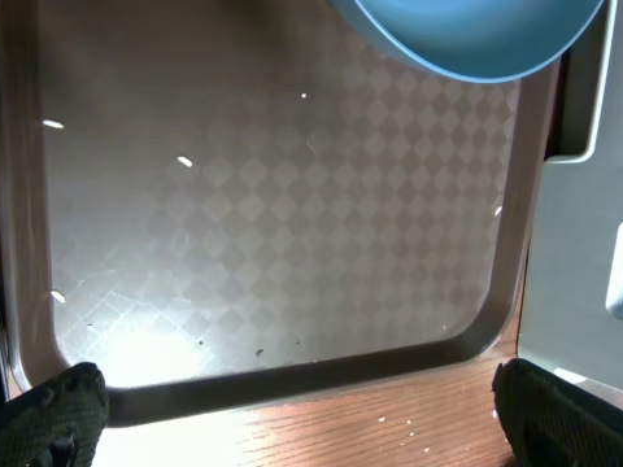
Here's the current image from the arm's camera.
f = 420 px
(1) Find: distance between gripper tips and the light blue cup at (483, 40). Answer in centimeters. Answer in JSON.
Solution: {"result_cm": 22.3}
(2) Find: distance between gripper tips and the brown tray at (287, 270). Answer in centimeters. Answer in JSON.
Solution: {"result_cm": 13.7}
